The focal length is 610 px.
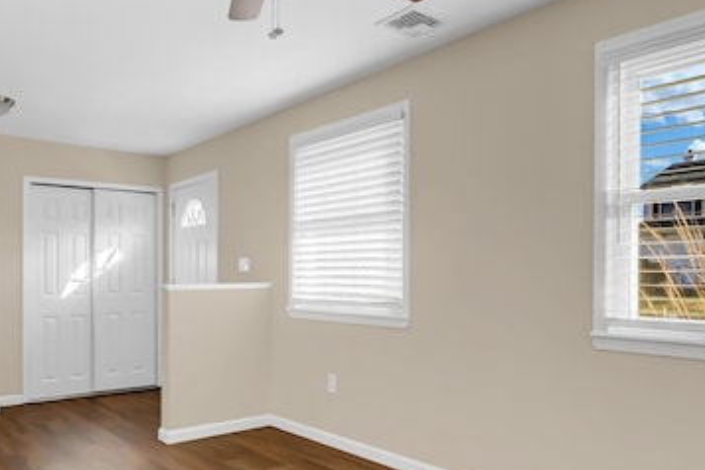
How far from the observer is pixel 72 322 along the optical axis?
6011mm

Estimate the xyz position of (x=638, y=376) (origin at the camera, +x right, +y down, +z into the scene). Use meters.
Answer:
(1.22, 0.60, 2.51)

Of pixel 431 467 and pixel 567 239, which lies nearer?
pixel 567 239

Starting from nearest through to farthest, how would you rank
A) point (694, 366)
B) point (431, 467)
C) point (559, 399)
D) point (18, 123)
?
point (694, 366) → point (559, 399) → point (431, 467) → point (18, 123)

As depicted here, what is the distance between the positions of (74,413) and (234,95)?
309 centimetres

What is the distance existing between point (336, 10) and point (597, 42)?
4.05 feet

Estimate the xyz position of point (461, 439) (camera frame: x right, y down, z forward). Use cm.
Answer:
(60, 113, 326)

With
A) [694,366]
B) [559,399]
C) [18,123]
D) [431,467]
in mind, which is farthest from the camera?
[18,123]

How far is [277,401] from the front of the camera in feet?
15.5

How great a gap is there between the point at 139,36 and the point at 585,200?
2.50 meters

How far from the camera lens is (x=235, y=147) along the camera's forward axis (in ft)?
18.1

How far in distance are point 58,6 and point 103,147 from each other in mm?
3379

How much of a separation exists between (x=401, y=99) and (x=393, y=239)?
2.84 ft

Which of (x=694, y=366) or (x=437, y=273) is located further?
(x=437, y=273)

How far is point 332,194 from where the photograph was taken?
4.34 meters

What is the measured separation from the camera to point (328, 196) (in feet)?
14.4

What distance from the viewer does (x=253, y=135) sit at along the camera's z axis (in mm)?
5281

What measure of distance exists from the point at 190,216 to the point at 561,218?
4.37 meters

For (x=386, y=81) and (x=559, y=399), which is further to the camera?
(x=386, y=81)

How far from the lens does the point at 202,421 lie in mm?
4416

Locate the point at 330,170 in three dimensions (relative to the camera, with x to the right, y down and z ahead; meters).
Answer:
(-0.15, -0.45, 4.37)

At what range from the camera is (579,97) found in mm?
2813

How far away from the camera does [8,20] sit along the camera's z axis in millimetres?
3233
